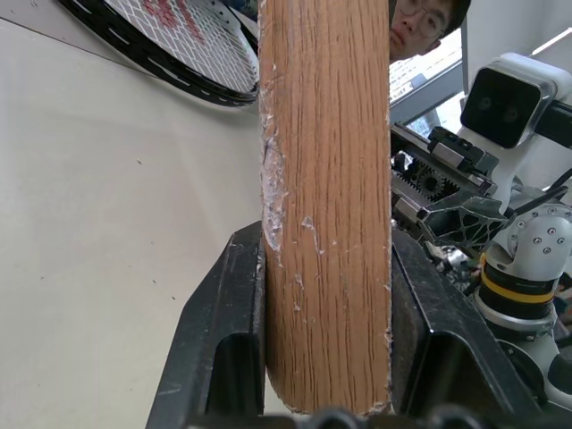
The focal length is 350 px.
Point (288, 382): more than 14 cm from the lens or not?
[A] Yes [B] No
B
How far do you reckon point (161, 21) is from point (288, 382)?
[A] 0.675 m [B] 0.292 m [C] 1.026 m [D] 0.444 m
B
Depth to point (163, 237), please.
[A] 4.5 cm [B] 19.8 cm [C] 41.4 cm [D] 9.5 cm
B
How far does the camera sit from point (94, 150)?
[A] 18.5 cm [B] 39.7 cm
A
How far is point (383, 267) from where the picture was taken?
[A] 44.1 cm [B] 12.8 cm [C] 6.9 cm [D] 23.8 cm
C
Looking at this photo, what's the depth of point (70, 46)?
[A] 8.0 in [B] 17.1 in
A
